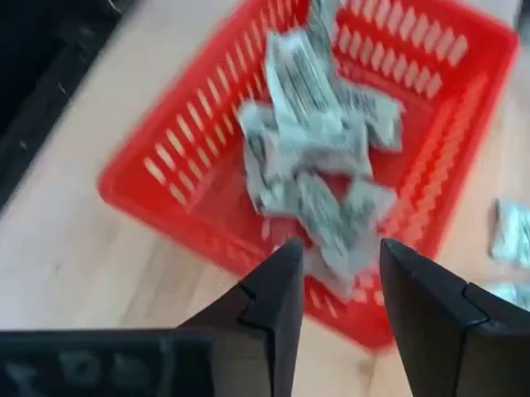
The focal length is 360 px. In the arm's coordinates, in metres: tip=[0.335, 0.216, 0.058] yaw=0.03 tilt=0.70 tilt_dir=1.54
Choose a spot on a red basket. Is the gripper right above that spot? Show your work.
Red basket: at (422, 49)
Going straight down, the gripper lands at: (333, 277)
Error right in the picture ≈ 0.045 m
Error up in the picture ≈ 0.114 m
Picture right, in the arm's axes = (cos(yaw), sin(yaw)) = (cos(0.03), sin(0.03)) = (1.000, 0.030)
Picture up, in the arm's axes = (-sin(yaw), cos(yaw)) = (-0.030, 1.000)
Move = error right * picture right + error up * picture up = 0.045 * (1.000, 0.030) + 0.114 * (-0.030, 1.000) = (0.042, 0.115) m
Target = tip + move = (0.335, 0.216) + (0.042, 0.115) = (0.377, 0.331) m
Length of the move = sqrt(0.042^2 + 0.115^2) = 0.122 m
Lined up (within 0.02 m)? 0.122 >= 0.02, so no
